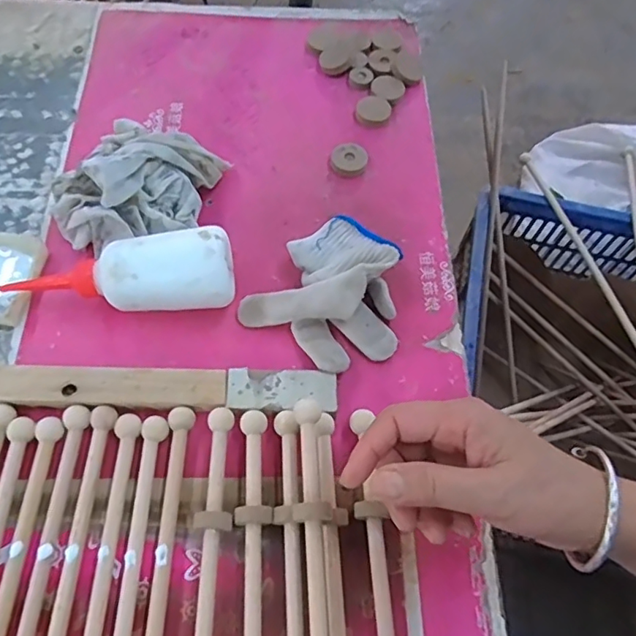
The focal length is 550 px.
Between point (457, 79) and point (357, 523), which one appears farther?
point (457, 79)

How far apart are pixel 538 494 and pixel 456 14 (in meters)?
1.792

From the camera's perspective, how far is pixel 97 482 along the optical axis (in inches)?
15.01

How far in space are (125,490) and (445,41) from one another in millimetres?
1669

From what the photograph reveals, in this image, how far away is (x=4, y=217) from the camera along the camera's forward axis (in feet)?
1.585

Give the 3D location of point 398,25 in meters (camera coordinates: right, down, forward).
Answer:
(0.090, -0.328, 0.617)

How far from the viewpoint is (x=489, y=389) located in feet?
3.646

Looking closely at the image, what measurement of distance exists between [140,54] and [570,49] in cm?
148.9

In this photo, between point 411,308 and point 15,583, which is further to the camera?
point 411,308

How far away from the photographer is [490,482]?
0.287m

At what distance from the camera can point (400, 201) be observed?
0.517m

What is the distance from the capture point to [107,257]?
41.6cm

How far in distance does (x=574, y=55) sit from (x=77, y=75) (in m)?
1.558

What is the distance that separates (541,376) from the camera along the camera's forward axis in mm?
1104

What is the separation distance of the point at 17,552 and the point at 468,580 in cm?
29.6

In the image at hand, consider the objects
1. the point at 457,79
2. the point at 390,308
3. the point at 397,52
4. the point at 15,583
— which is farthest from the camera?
the point at 457,79

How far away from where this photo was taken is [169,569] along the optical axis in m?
0.356

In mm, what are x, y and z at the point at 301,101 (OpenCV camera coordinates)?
(-17, -224, 569)

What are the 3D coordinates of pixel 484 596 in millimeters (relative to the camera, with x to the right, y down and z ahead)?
(110, 185, 365)

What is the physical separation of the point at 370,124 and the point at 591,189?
0.939 metres

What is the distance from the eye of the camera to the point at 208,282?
0.412 meters

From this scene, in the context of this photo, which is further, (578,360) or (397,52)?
(578,360)

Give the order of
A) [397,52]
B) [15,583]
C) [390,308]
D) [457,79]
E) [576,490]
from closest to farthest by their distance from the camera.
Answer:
[576,490] → [15,583] → [390,308] → [397,52] → [457,79]
